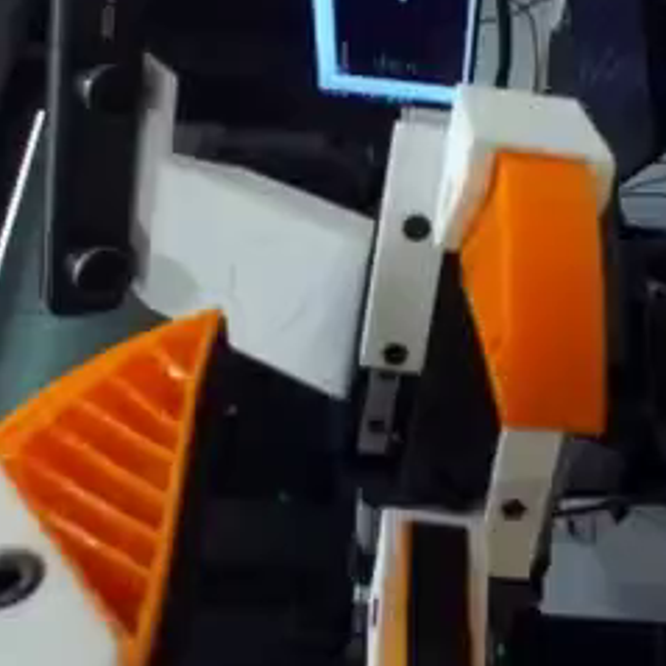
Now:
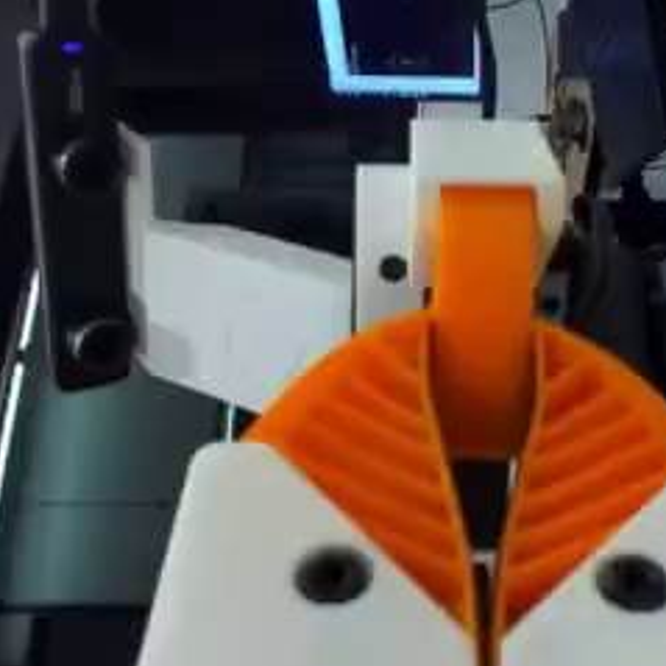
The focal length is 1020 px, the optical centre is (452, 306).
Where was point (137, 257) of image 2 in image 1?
[149, 188]
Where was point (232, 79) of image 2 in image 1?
[219, 68]
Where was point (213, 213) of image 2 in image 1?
[227, 156]
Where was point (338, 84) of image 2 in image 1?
[325, 82]
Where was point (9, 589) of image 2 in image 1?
out of view
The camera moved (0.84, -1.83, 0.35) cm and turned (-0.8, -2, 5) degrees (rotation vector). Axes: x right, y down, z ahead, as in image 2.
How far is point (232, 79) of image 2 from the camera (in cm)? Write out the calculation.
Match in image 1: (219, 68)
Lens distortion: small
Without the rotation = (219, 68) rotated by (0.8, 2, -5) degrees = (235, 74)
Parallax in y = 74 − 79 = -5 px, too small to triangulate
Estimated depth ≈ 349.3 cm
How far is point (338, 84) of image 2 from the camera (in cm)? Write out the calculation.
Match in image 1: (325, 82)
Lens distortion: small
Without the rotation = (325, 82) rotated by (0.8, 2, -5) degrees = (341, 78)
Parallax in y = 78 − 84 = -6 px, too small to triangulate
Estimated depth ≈ 256.8 cm
